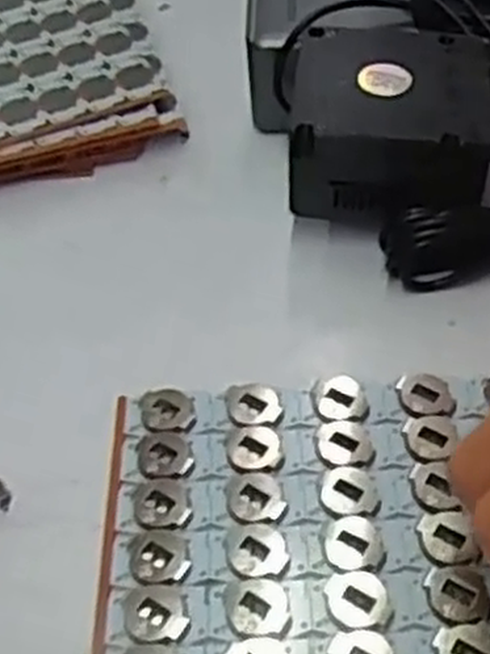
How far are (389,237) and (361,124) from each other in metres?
0.045

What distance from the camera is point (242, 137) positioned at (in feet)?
1.425

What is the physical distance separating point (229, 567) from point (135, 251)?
5.75 inches

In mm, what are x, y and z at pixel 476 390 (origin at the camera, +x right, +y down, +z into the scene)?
(82, 22, 330)

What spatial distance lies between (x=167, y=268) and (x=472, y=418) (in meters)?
0.136

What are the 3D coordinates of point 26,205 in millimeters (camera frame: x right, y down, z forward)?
(-94, -53, 416)

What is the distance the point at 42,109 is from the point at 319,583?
249 millimetres

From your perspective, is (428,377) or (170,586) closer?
(170,586)

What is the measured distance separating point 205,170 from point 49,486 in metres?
0.163

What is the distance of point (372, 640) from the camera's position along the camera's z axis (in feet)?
0.899

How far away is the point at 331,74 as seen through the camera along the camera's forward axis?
360 millimetres

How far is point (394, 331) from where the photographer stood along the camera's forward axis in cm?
35.3

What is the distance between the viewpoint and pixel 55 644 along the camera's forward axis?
0.289m

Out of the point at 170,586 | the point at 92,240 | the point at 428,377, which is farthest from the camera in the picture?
the point at 92,240

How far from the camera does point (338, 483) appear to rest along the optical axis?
307 millimetres

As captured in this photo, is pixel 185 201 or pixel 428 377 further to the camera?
pixel 185 201

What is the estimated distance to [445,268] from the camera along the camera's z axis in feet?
1.191

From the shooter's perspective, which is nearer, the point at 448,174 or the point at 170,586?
the point at 170,586

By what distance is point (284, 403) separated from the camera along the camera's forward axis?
332 mm

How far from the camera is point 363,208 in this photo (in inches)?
14.50

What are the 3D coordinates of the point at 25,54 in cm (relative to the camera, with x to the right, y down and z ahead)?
(-10.5, -13.1, 45.5)

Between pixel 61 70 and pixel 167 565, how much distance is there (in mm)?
250

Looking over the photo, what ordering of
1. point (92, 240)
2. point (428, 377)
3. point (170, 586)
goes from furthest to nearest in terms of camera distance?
point (92, 240) → point (428, 377) → point (170, 586)
